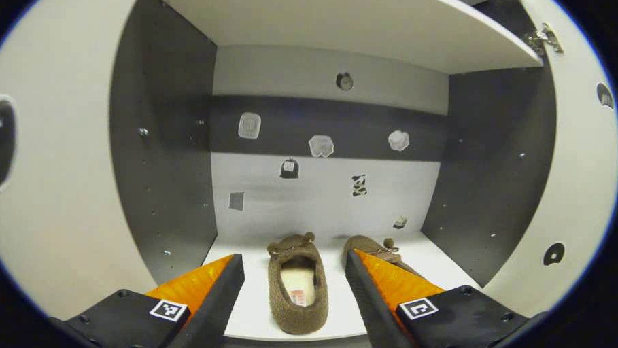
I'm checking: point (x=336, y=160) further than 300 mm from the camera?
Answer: Yes.
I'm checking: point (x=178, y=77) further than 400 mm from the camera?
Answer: No.
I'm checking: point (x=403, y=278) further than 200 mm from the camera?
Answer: No.
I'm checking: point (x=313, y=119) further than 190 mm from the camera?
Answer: Yes.
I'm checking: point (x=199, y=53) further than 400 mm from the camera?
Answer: No.
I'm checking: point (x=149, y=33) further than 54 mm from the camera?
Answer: Yes.
